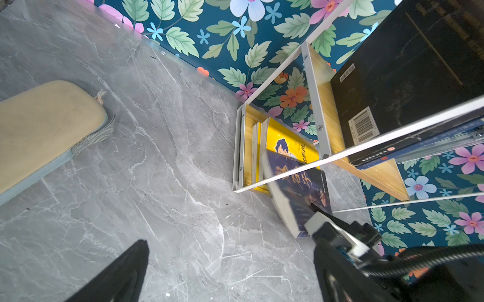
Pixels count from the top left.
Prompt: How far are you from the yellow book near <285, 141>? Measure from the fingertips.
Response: About 13.0 in

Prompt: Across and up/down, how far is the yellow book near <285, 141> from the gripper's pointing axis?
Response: Right by 5.1 in and down by 2.6 in

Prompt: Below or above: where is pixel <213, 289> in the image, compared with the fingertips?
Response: Below

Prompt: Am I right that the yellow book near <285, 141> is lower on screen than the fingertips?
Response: No

